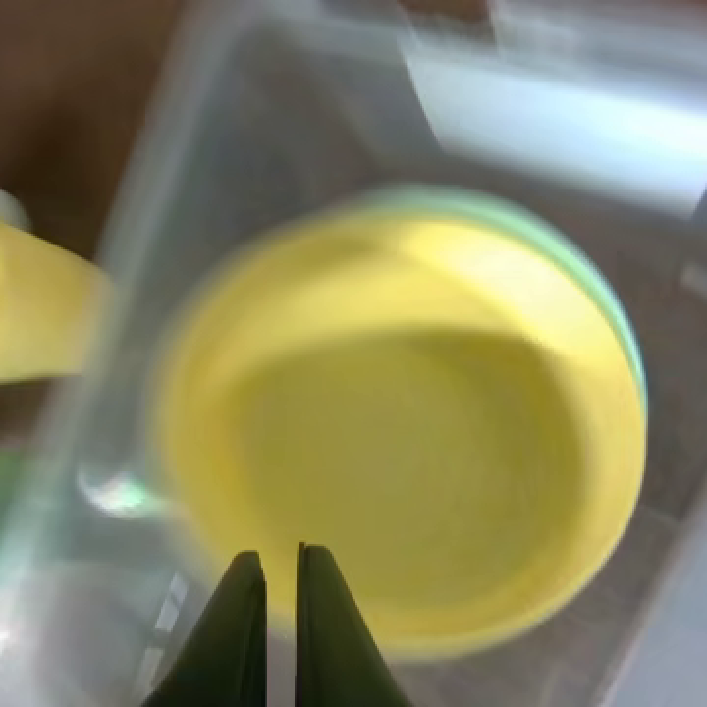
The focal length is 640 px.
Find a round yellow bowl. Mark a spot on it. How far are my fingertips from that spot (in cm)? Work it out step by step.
Where the fingertips would meet: at (264, 585), depth ≈ 9.5 cm
Round yellow bowl: at (399, 413), depth ≈ 18.0 cm
Ahead = object depth - fingertip depth = 18.0 - 9.5 = 8.5 cm
Right of the fingertips ≈ 3.8 cm
Down from the fingertips ≈ -1.7 cm
Distance = sqrt(ahead^2 + right^2 + down^2) = sqrt(8.5^2 + 3.8^2 + (-1.7)^2) = 9.5 cm
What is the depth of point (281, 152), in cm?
27.4
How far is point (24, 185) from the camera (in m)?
0.35
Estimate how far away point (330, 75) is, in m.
0.19
